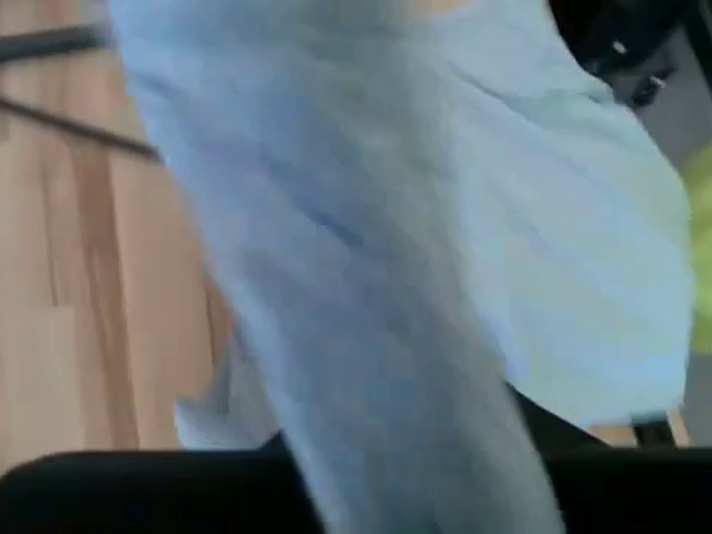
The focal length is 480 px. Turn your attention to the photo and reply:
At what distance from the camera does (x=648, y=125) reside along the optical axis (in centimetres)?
131.9

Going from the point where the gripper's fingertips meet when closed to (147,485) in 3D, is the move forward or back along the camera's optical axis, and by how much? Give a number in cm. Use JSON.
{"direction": "back", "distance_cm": 7.4}

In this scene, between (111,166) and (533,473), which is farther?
(111,166)

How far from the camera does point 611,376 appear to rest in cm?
37.3

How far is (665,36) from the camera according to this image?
1.152 meters

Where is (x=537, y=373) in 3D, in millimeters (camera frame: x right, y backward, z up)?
(140, -368, -82)

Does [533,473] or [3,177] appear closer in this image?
[533,473]

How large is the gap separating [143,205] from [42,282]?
107mm

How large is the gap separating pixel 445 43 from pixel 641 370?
1.027 ft

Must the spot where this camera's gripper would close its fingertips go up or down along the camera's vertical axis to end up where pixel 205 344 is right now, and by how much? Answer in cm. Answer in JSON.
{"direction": "down", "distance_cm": 4.7}

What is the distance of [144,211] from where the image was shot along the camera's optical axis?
43.0 centimetres

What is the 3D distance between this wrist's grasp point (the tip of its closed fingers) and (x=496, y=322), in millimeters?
279

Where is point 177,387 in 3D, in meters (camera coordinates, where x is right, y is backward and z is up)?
(-0.149, -0.398, -0.100)

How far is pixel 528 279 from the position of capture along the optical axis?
0.375 metres

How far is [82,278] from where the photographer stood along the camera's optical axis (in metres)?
0.415

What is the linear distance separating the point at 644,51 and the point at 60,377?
141.8 cm

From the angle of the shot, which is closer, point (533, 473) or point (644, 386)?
point (533, 473)

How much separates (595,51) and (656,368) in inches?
41.48

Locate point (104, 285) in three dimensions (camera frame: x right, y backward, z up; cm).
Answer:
(-21.8, -41.5, -1.6)

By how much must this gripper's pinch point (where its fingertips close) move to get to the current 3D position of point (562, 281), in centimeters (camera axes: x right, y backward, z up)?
(15.2, -26.7, 0.7)

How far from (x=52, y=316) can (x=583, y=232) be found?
0.448m

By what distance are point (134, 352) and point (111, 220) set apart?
120mm

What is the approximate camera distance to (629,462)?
36mm

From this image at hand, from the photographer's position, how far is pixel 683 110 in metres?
1.330

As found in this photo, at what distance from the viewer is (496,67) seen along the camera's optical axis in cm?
40.6
